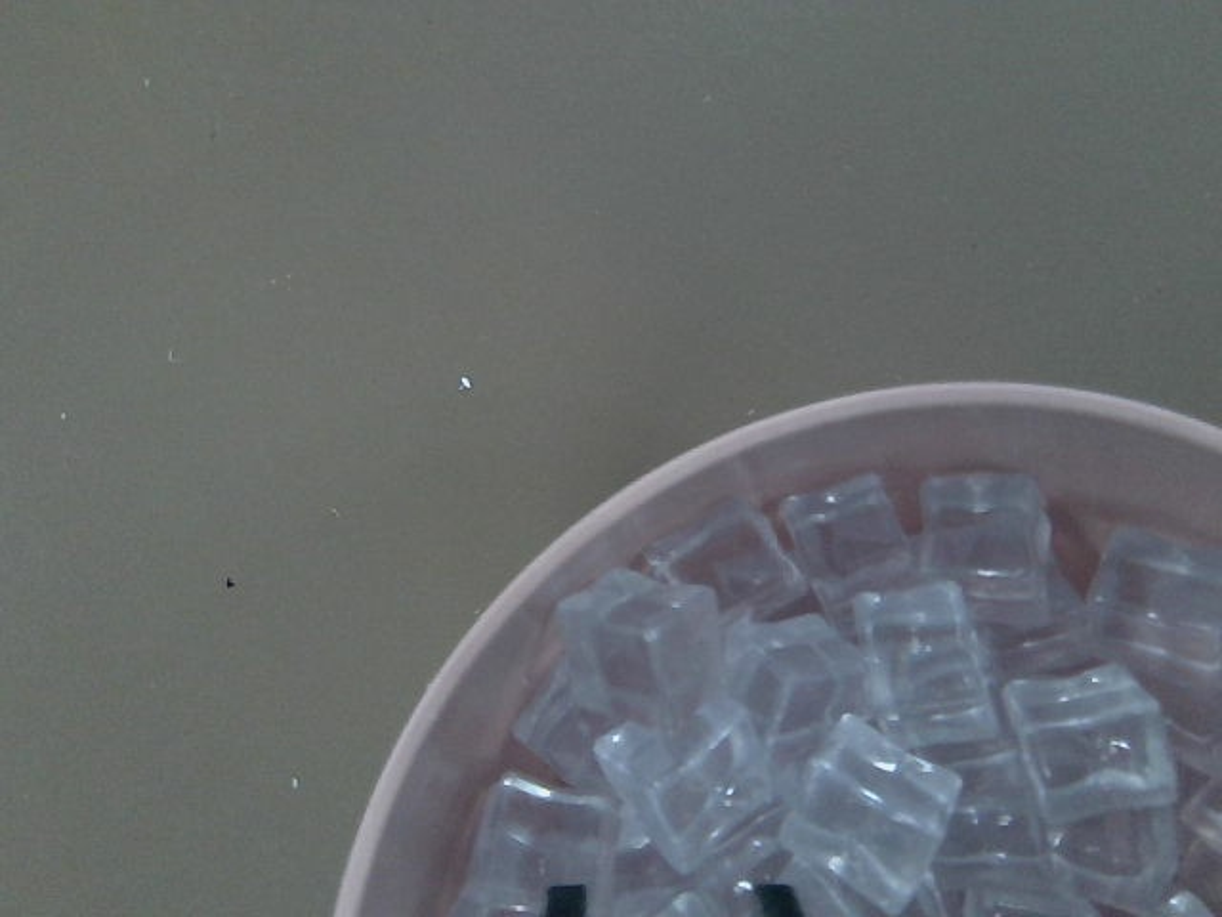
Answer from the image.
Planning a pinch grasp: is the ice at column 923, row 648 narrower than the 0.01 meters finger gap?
No.
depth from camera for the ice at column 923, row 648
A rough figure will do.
Somewhere near 17 centimeters.
